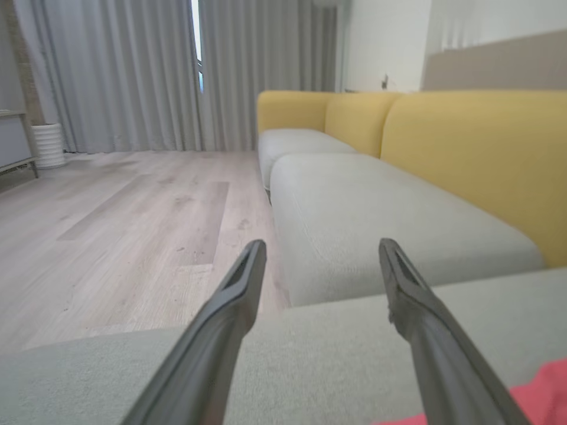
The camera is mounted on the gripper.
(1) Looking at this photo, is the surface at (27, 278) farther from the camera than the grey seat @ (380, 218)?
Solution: yes
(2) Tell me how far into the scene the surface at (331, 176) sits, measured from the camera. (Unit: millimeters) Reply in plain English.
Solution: Along the camera's viewing axis, the surface at (331, 176) is 1026 millimeters out.
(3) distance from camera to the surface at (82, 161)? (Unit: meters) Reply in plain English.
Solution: In camera coordinates, the surface at (82, 161) has a depth of 2.965 meters.
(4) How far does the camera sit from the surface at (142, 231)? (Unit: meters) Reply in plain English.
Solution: Seen from the camera, the surface at (142, 231) lies at a depth of 1.477 meters.
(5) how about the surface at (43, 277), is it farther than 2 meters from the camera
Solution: no
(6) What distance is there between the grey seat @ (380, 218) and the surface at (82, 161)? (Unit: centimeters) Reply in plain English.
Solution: The straight-line distance between the grey seat @ (380, 218) and the surface at (82, 161) is 316.9 centimeters.
